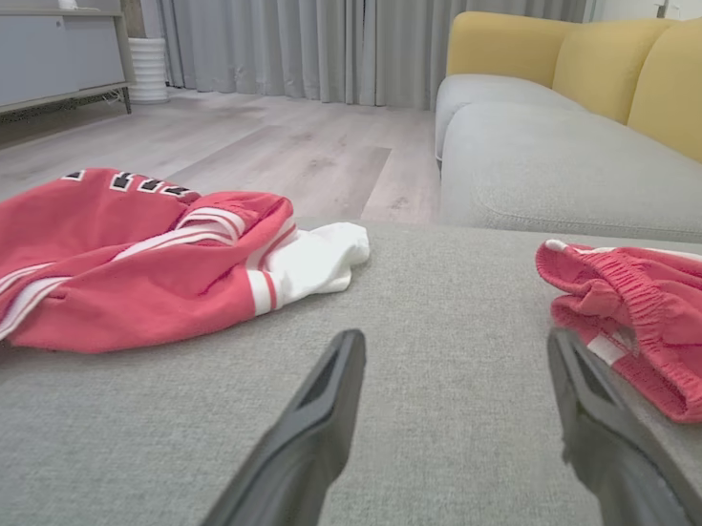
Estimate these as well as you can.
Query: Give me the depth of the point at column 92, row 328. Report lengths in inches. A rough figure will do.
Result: 11 in
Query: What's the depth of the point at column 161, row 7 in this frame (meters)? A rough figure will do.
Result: 3.71 m
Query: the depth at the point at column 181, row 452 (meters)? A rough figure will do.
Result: 0.22 m
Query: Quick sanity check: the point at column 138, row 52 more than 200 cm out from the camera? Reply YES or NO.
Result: YES
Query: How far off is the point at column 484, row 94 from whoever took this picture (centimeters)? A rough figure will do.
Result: 169 cm
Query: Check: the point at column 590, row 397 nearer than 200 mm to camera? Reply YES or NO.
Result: YES
